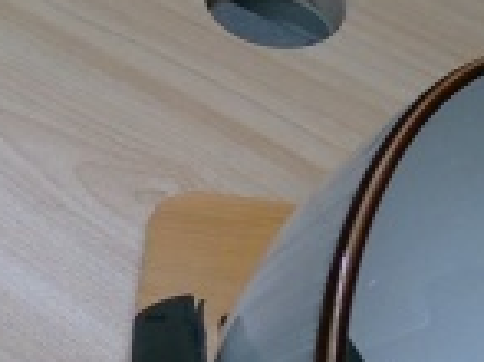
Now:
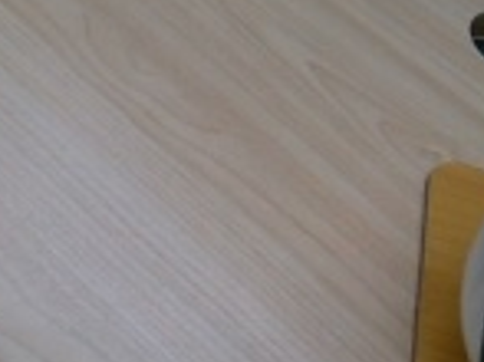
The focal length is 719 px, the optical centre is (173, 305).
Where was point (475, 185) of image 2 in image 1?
[212, 220]
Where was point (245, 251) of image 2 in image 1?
out of view
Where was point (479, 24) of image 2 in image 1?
out of view
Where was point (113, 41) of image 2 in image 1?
out of view
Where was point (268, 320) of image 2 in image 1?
out of view
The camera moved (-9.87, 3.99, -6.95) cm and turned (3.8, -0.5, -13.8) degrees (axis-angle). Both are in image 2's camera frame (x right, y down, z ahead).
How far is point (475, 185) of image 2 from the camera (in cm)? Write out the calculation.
Match in image 1: (212, 220)
Lens distortion: small
With the camera's turn undone = (212, 220) rotated by (-3.8, 0.5, 13.8) degrees = (231, 280)
Parallax in x = 231 - 475 = -244 px
Pixels from centre = 231 - 173 = 58 px
Depth = (focal length × move right - pixels from centre × move ahead) / parallax = (719 × (-9.87) - 58 × (-6.95)) / (-244) = (-7096.53 - (-403.1)) / (-244) = -6693.43 / (-244) = 27.4 cm
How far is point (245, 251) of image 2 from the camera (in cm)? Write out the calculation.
Match in image 1: out of view, so can't triangulate
Estimated depth ≈ 23.7 cm
